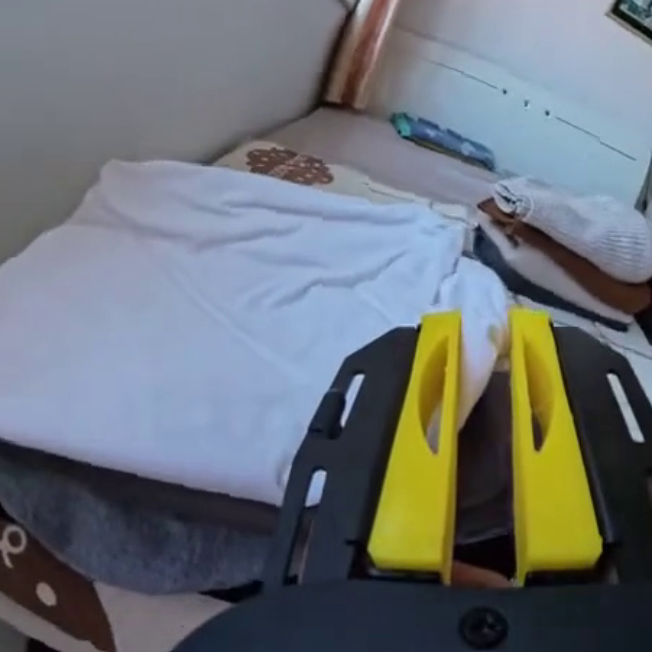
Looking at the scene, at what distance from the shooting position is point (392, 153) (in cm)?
153.1

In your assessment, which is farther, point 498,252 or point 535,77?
point 535,77

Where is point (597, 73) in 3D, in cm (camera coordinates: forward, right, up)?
(181.6, 155.8, 162.0)

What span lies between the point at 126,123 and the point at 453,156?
1718mm

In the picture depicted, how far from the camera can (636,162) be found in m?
2.00

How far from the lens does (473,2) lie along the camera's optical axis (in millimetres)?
1789

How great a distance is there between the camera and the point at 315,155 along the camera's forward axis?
3.928ft

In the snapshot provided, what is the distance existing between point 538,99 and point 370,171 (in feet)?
5.27

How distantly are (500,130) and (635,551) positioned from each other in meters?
2.59

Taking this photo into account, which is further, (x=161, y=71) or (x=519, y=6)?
(x=519, y=6)

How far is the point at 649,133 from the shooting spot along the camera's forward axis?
1906mm

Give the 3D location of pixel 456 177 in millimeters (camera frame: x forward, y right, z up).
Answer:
(1552, 512, 623)

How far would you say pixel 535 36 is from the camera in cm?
180.9

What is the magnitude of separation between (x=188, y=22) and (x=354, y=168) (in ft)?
2.26

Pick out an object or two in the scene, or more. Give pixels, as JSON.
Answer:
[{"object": "grey garment", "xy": [100, 521]}, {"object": "white short sleeve", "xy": [187, 318]}]

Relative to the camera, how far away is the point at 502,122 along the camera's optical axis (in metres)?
2.09

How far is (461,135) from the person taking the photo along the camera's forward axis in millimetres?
2169

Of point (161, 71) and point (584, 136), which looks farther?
point (584, 136)
